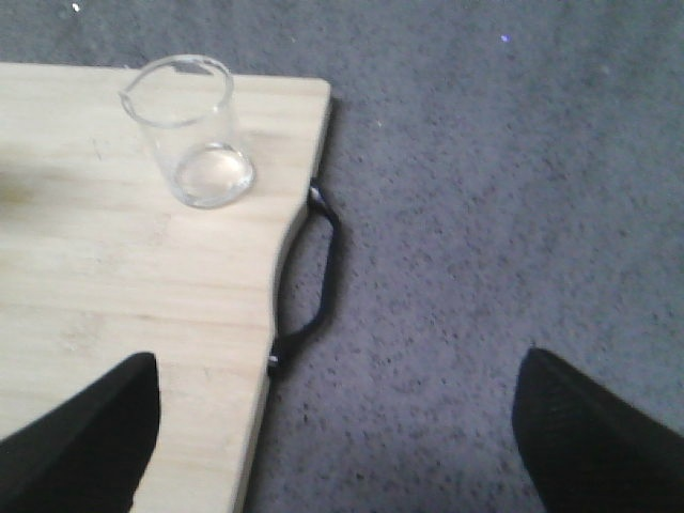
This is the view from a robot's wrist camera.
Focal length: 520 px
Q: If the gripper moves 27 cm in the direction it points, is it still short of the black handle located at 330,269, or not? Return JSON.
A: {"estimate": false}
